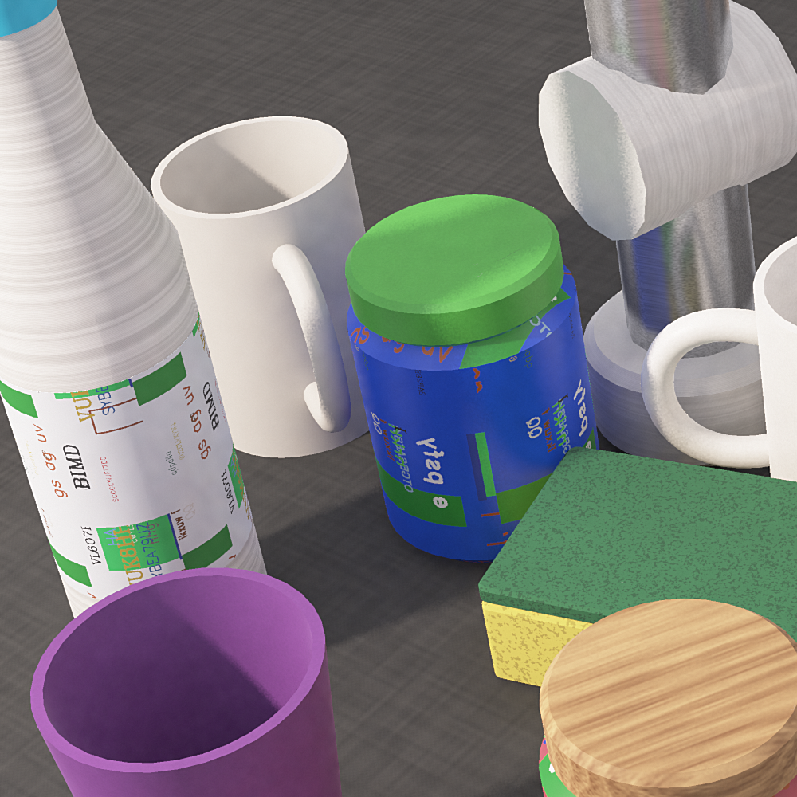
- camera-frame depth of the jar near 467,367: 662 mm
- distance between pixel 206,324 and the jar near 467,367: 125 mm
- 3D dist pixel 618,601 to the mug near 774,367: 86 mm
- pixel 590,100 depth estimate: 671 mm
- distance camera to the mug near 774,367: 661 mm
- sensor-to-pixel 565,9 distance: 1020 mm
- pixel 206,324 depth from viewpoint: 754 mm
